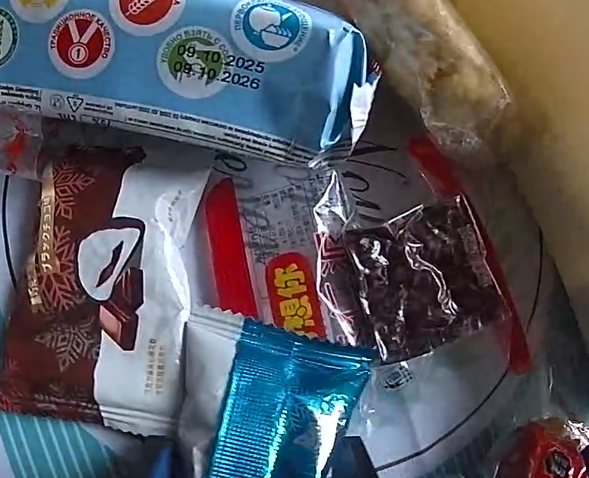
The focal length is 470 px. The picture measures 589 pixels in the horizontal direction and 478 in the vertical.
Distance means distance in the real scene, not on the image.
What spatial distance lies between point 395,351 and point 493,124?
7.1cm

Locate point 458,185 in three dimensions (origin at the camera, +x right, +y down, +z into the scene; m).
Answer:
(0.049, -0.018, 0.135)

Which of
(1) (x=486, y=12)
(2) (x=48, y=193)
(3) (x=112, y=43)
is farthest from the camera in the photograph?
(1) (x=486, y=12)

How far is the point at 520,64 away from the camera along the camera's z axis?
0.143 meters

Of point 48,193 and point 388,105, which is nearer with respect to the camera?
point 48,193

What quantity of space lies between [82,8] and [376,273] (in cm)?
10.2

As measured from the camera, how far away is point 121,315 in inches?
4.51

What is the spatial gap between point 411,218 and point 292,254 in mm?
35

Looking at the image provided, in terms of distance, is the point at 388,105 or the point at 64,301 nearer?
the point at 64,301

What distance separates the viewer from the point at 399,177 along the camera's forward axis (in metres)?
0.160

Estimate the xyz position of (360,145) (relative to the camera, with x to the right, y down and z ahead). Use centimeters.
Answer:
(2.3, -3.3, 16.0)

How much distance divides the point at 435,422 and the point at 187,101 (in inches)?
4.61

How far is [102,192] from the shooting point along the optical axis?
121mm

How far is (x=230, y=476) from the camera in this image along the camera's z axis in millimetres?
102

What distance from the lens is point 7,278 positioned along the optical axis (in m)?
0.121

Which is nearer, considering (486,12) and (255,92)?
(255,92)

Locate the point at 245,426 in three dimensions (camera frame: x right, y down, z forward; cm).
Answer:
(-1.2, 4.5, 10.6)

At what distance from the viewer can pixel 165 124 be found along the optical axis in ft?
0.359

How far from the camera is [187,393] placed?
112 mm

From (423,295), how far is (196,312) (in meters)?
0.062

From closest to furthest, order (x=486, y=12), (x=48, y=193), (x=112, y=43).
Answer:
(x=112, y=43) < (x=48, y=193) < (x=486, y=12)

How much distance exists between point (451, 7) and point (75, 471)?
17.5 cm

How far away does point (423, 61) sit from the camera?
120mm
